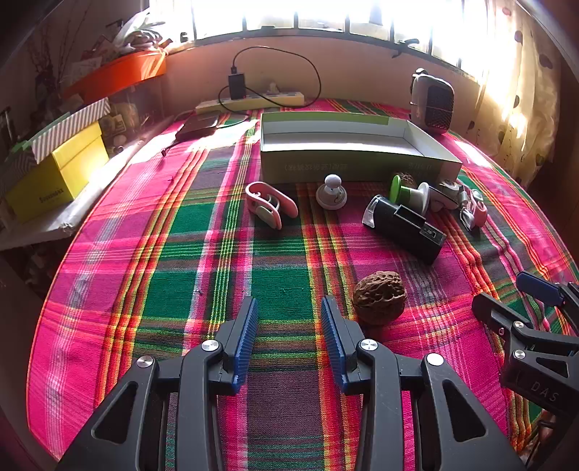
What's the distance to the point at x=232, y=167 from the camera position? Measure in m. About 0.241 metres.
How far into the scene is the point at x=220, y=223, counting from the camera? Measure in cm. 17.9 centimetres or so.
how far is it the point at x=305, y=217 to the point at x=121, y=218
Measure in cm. ~19.4 centimetres
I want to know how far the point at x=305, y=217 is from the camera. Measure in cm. About 18.1 centimetres from the camera.
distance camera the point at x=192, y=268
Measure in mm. Maybe 149 millimetres.
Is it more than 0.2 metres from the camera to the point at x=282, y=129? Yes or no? Yes
